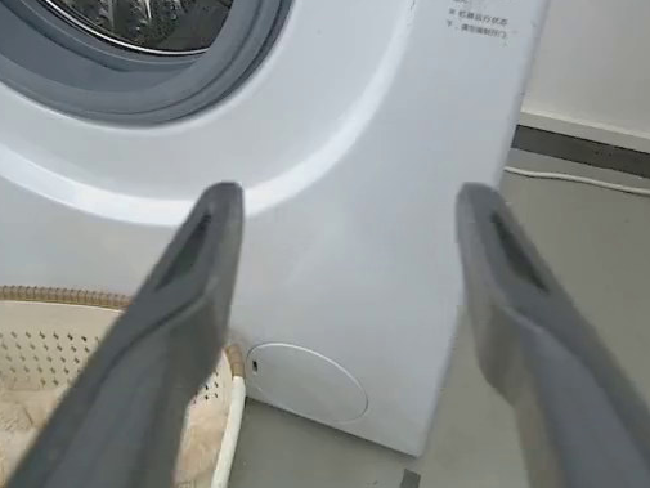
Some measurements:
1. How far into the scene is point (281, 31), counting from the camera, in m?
0.362 meters
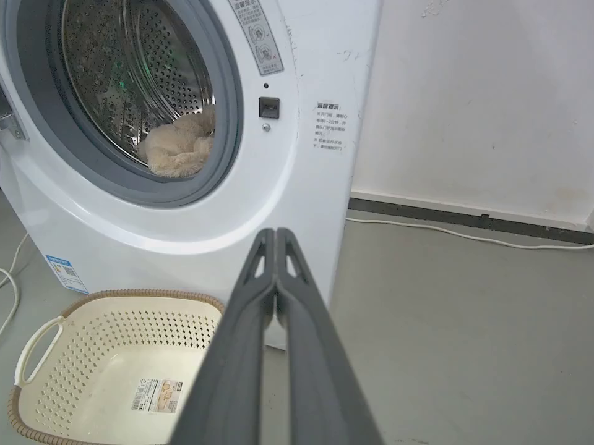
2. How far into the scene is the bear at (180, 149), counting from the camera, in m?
0.518 meters
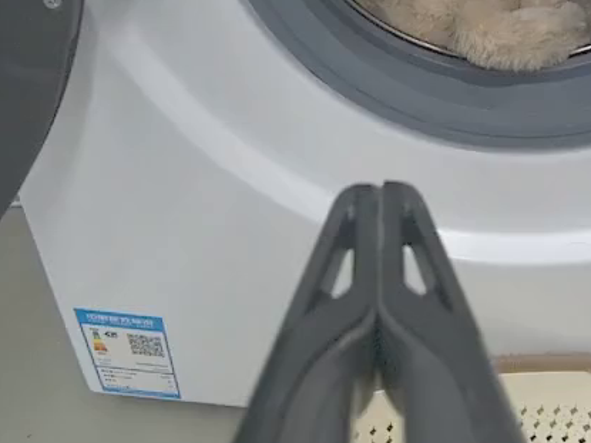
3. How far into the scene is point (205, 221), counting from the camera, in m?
0.471 meters
